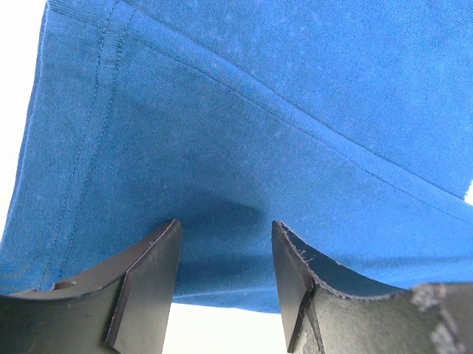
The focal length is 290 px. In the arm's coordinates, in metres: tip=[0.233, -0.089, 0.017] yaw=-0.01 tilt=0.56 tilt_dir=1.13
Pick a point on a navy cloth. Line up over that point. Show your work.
Navy cloth: at (227, 117)
Spot straight below the gripper: (222, 221)
Error right in the image ~ 0.002 m
Error up in the image ~ 0.055 m
Image right, in the arm's axes = (cos(yaw), sin(yaw)) = (cos(-0.01), sin(-0.01)) = (1.000, -0.010)
Image up, in the arm's axes = (-sin(yaw), cos(yaw)) = (0.010, 1.000)
Move = error right * image right + error up * image up = 0.002 * (1.000, -0.010) + 0.055 * (0.010, 1.000) = (0.003, 0.055) m
Goal = tip + move = (0.233, -0.089) + (0.003, 0.055) = (0.236, -0.034) m
Distance to move = sqrt(0.003**2 + 0.055**2) = 0.055 m
Lined up already (within 0.02 m)? 0.055 >= 0.02, so no
